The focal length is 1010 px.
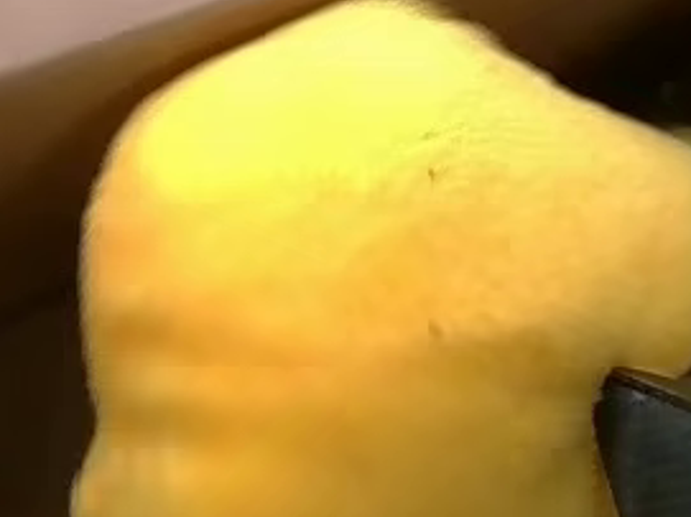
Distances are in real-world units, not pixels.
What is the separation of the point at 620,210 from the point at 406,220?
22 millimetres

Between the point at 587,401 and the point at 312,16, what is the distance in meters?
0.053

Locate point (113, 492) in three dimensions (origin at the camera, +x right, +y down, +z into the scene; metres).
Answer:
(-0.026, 0.026, 0.108)

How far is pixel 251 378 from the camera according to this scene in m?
0.098

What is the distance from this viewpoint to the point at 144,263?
0.335 ft

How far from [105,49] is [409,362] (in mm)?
51

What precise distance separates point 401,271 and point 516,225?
12mm

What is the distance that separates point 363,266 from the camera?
0.325 feet

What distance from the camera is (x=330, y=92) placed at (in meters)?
0.107

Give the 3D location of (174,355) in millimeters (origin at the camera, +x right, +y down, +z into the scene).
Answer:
(-17, 10, 101)

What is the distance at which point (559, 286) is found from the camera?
10.0 cm

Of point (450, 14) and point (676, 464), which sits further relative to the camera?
point (450, 14)

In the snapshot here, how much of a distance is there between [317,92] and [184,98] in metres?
0.016

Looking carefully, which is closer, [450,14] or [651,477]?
[651,477]

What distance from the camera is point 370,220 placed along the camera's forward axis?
0.100 meters

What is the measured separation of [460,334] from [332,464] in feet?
0.058

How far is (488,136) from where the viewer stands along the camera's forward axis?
105 millimetres

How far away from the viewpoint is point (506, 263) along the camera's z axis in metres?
0.100

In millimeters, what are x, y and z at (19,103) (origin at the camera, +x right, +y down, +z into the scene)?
(-38, -18, 115)

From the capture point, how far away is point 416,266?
0.099 meters
